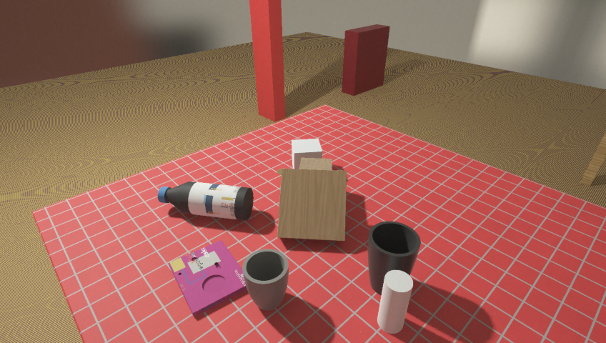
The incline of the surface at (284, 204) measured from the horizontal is 46°.
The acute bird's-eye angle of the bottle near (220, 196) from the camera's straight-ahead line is 79°.
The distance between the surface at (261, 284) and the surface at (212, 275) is 12.0cm.
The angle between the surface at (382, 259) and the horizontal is 88°.
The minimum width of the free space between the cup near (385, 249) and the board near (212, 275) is 16.7cm.
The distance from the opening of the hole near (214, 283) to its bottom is 0.3cm.
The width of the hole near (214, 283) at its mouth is 3.3cm.
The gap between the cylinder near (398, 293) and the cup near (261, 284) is 11.9cm.
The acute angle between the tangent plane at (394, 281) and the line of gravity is 90°.
